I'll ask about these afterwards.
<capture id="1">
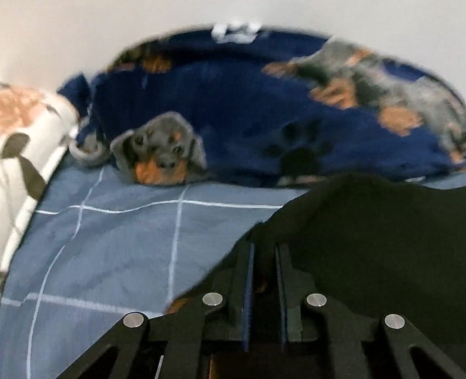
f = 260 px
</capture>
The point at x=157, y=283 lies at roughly 21.4 cm from the camera.
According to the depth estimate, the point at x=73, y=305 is 17.8 cm from the camera.
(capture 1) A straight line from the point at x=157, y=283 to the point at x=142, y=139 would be 16.4 cm long.
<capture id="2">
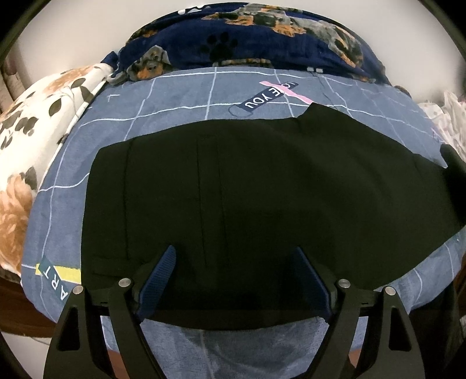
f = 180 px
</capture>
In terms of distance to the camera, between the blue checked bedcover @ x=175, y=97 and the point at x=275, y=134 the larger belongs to the blue checked bedcover @ x=175, y=97.
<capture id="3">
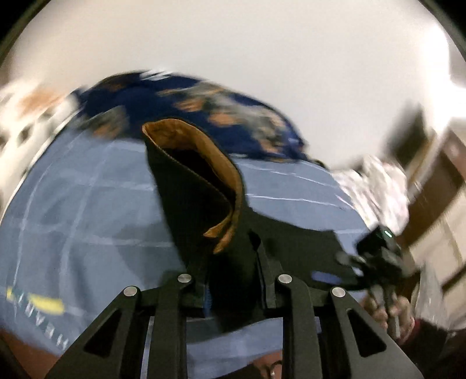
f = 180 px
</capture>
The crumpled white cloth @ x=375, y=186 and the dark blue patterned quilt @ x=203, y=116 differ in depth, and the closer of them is the dark blue patterned quilt.
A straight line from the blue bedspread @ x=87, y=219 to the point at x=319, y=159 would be 109.0 cm long.
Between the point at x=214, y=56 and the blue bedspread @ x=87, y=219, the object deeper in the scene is the point at x=214, y=56.
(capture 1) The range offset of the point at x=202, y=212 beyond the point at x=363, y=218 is 10.5 cm.
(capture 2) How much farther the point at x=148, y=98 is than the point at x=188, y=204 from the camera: 13.3 cm.
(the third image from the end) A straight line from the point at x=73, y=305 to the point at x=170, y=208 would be 14.9 cm long.
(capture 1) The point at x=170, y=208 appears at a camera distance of 27.4 cm.
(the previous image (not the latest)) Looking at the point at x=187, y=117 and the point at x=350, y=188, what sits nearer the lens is the point at x=350, y=188.
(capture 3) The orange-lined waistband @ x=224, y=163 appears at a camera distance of 10.3 cm.
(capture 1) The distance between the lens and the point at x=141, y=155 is 29.1 cm.
